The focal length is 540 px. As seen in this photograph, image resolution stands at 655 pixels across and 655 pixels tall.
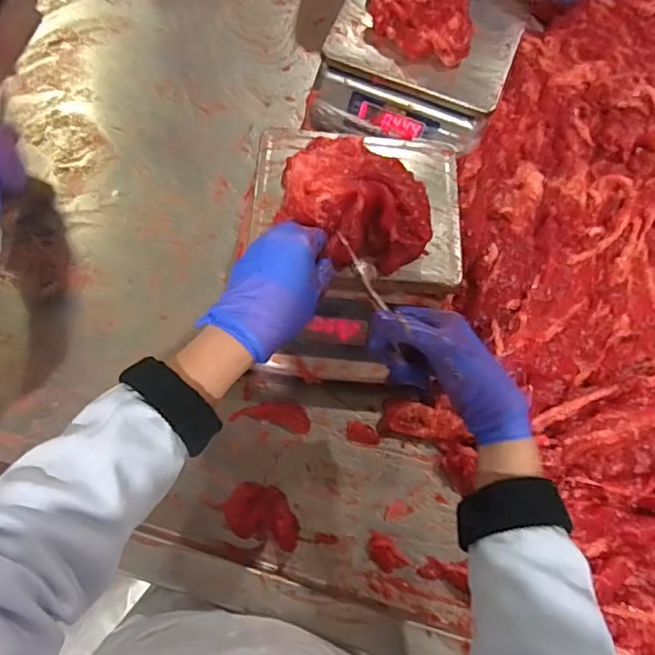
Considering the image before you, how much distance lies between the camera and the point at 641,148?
689 millimetres

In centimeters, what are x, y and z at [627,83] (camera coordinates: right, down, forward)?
(39.3, -32.1, 74.8)

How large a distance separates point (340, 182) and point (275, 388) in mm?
245

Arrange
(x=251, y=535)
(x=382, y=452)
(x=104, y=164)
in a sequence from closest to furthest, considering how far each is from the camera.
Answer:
(x=251, y=535)
(x=382, y=452)
(x=104, y=164)

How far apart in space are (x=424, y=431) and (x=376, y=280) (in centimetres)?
19.0

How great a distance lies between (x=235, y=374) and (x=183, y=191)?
0.40 meters

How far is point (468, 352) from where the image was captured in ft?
1.43

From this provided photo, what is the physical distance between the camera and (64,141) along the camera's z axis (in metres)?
0.72

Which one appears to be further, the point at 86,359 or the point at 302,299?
the point at 86,359

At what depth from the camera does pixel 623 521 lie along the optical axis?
1.898 ft

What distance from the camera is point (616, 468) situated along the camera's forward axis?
1.920 ft

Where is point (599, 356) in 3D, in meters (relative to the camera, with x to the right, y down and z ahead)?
(0.302, 0.033, 0.627)

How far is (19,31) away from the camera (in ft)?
2.60

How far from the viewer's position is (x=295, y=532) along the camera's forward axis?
0.56 metres

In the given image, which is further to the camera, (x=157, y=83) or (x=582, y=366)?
(x=157, y=83)

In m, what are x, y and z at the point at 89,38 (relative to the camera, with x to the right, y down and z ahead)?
(-0.350, -0.422, 0.783)

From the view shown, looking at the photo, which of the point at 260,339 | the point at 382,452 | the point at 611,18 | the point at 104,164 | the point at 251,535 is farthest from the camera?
the point at 611,18

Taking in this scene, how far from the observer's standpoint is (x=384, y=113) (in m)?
0.70

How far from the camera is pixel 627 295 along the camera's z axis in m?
0.61

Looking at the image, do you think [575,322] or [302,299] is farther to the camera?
[575,322]

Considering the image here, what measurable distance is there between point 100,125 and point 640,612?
851 mm

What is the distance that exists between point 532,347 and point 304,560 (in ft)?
1.09

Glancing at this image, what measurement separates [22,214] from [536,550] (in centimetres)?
66.3
